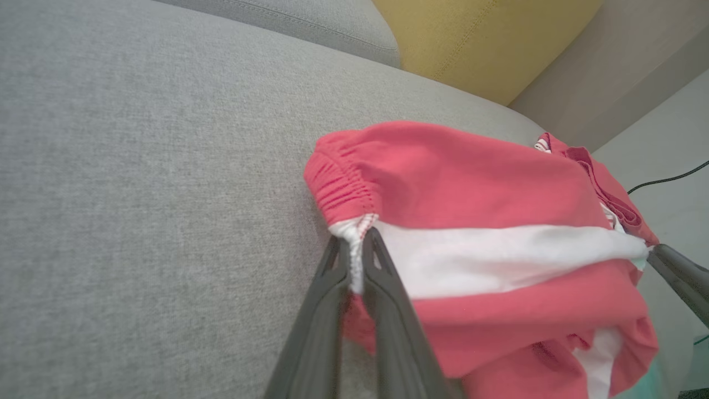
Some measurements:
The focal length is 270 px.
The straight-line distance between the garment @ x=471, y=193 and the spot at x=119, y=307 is 14.1 centimetres.
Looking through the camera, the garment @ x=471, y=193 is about 12.2 centimetres away.
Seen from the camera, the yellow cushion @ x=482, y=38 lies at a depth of 50.4 centimetres.
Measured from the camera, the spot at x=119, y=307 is 8.6 centimetres away.
